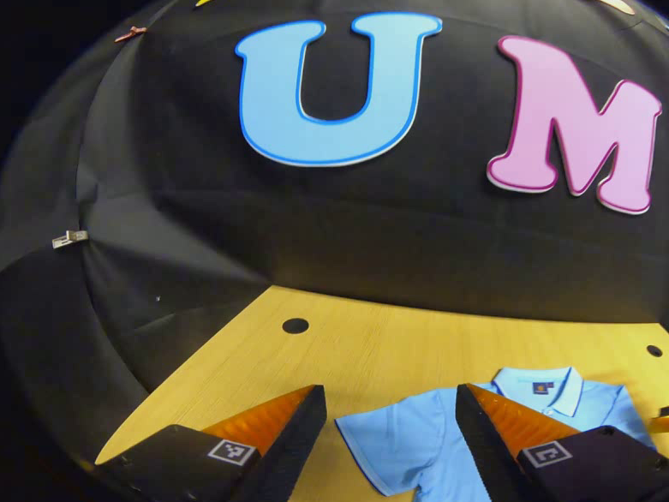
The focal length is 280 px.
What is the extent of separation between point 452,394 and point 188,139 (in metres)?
0.675

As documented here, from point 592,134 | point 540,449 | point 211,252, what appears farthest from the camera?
point 211,252

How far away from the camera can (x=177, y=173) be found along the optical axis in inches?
18.96

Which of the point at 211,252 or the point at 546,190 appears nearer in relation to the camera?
the point at 546,190

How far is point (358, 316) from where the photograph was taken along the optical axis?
55.0 cm

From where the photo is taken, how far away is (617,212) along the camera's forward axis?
27.9 cm

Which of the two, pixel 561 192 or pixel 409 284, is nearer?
pixel 561 192

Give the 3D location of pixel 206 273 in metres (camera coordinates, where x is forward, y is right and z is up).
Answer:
(0.602, -0.309, -0.055)

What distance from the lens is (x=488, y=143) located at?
318 mm

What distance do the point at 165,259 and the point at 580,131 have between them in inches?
34.05

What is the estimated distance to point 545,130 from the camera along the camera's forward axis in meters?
0.275

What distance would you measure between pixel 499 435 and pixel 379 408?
0.303 m

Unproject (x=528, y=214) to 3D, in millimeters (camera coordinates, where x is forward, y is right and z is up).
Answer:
(352, 303, 72)

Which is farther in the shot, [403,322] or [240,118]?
[403,322]

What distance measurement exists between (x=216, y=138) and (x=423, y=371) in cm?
57.4

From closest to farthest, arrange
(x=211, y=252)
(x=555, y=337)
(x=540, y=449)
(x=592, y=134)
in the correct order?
(x=540, y=449)
(x=592, y=134)
(x=555, y=337)
(x=211, y=252)

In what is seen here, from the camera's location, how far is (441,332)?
0.478 m

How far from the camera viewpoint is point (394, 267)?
1.619 feet

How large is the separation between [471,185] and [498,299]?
277mm

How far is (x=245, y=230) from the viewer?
528 mm

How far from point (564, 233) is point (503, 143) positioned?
21.1 cm

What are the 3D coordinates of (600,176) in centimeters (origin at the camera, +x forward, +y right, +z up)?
(26.8, 41.4, 15.4)

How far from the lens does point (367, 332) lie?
497mm
